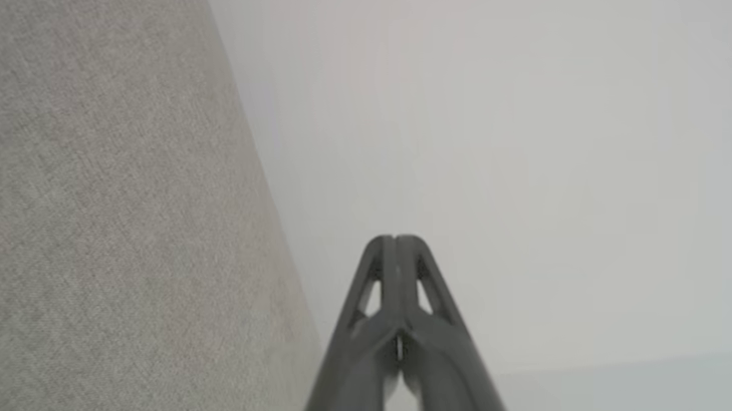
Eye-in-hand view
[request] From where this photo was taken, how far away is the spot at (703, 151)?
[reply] 0.529 m.
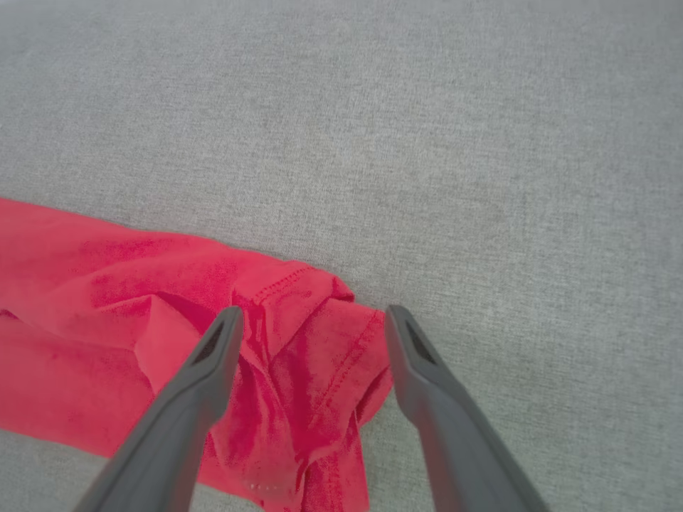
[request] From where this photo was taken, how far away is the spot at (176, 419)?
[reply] 0.065 m.
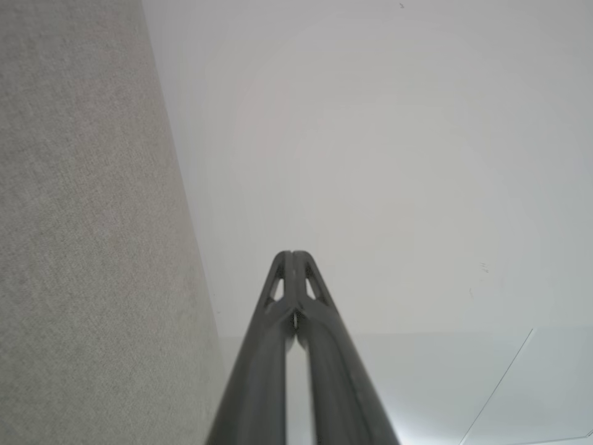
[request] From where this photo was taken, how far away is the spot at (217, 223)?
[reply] 0.590 m.
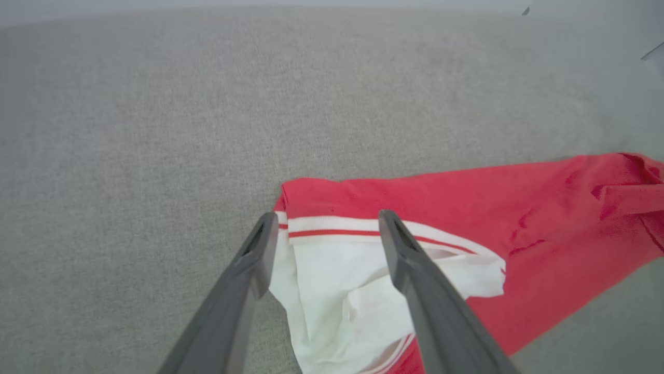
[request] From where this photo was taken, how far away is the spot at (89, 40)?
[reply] 0.244 m.
